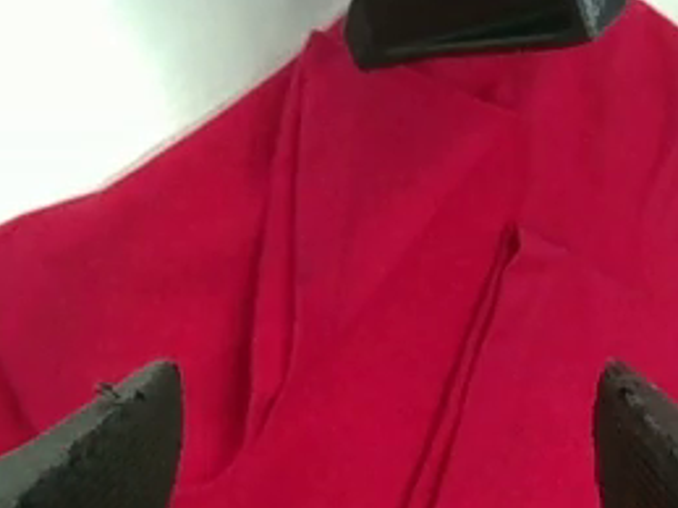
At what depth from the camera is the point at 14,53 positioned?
0.282 meters

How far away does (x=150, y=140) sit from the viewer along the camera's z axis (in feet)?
0.962

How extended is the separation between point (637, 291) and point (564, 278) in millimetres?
32

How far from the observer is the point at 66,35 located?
0.288 metres

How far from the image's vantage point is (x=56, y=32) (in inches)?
11.30

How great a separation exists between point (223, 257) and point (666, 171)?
163 mm

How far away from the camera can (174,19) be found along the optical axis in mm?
299

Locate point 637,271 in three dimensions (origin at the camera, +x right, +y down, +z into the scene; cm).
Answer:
(10.4, 0.6, 34.7)

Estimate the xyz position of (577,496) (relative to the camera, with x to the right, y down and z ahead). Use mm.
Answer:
(78, 79, 327)

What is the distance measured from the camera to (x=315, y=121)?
30.6 centimetres

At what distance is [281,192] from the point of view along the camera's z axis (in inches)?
11.83

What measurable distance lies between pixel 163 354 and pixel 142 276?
22mm

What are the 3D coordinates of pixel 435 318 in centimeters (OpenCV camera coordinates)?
(3.1, 2.0, 31.7)

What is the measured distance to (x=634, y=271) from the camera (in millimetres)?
346

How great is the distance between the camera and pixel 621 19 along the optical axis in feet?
1.153
